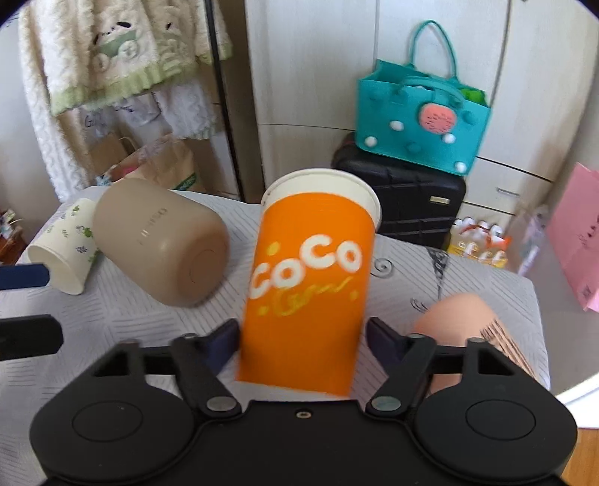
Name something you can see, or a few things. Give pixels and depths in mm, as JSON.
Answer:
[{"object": "orange cup", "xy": [307, 284], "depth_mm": 130}, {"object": "table", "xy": [468, 273], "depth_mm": 214}]

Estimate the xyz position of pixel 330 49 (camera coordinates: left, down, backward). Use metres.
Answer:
(-0.073, -0.552, -0.570)

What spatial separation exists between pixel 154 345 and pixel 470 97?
2.454 feet

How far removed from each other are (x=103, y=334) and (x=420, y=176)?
2.146 ft

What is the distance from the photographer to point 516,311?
0.187m

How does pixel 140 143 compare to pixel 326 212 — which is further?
pixel 140 143

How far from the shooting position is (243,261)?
0.222 m

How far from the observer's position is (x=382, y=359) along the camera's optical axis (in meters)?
0.104

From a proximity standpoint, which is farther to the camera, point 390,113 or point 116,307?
point 390,113

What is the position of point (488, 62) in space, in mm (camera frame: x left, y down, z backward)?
(-486, -516, -461)

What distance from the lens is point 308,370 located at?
4.29 inches

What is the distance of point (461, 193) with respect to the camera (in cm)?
58.4

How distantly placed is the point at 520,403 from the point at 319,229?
4.66 inches

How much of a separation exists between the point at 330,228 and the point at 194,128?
890mm

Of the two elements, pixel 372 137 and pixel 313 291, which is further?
pixel 372 137

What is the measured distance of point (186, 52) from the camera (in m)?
0.522

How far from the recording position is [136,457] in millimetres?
35

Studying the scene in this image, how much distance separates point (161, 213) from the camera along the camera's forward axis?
0.516 ft
